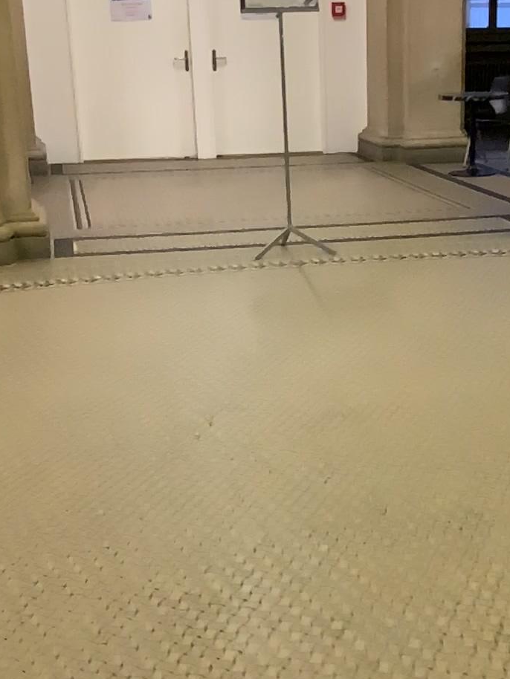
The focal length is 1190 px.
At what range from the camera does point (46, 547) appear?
3.24m

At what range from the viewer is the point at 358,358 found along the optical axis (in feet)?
15.9

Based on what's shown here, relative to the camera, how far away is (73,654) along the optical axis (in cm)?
270

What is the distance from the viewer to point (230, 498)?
352 cm

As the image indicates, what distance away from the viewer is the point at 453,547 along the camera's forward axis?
313cm

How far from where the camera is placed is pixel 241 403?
4.36 metres

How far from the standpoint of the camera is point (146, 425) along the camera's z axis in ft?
13.6
